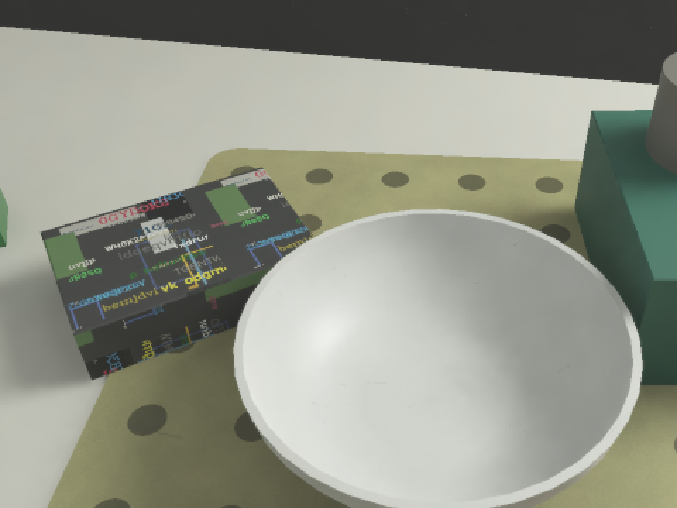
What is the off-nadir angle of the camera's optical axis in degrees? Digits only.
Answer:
50
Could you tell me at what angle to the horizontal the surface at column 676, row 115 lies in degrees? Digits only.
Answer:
90
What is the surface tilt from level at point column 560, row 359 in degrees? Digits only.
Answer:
40
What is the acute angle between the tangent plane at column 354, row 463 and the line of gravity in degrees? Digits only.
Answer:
61
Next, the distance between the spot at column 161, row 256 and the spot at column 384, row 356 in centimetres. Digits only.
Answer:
10
